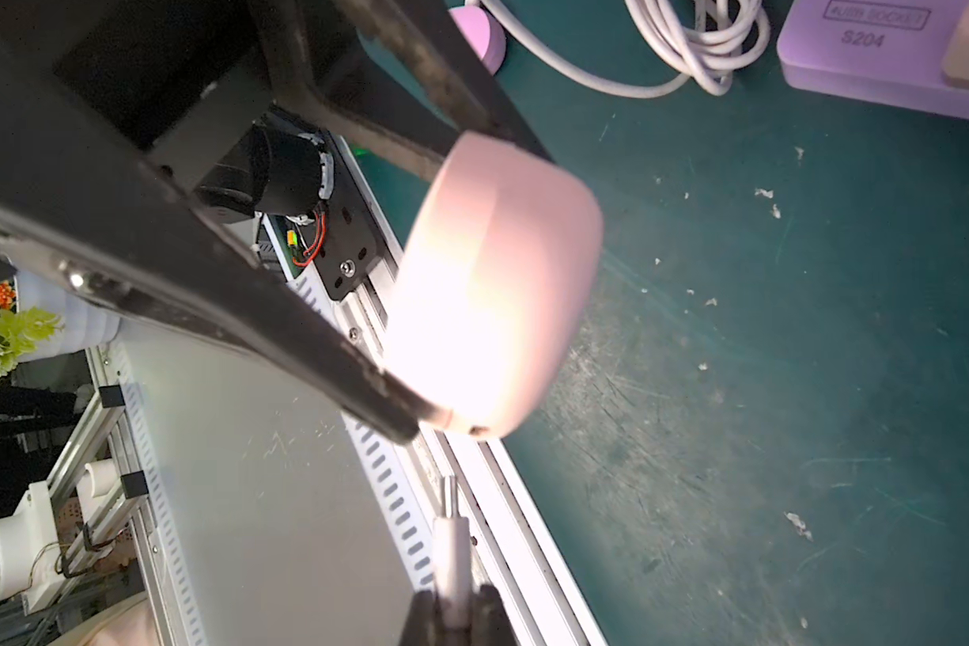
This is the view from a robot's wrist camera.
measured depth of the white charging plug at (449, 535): 3.7 inches
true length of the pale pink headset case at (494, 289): 1.6 inches
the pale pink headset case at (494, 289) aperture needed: 1.0 inches
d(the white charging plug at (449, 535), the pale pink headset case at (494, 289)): 1.8 inches
